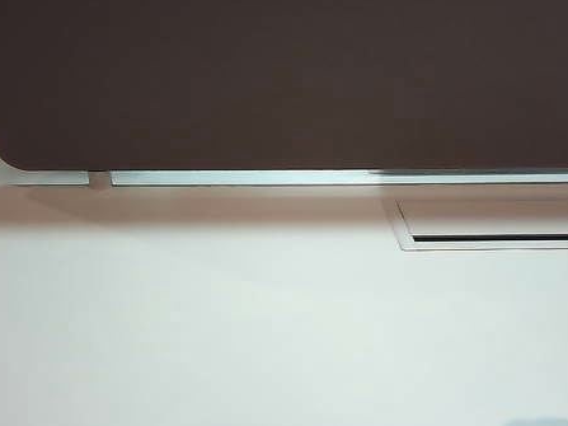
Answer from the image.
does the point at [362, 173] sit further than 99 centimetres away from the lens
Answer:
no
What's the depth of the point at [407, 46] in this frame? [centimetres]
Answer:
56.4
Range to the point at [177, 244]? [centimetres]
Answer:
52.1
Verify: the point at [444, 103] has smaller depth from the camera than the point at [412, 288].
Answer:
no
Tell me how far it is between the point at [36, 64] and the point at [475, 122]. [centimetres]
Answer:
44.2
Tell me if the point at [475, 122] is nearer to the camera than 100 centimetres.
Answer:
yes
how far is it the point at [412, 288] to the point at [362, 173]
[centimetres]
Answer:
22.3
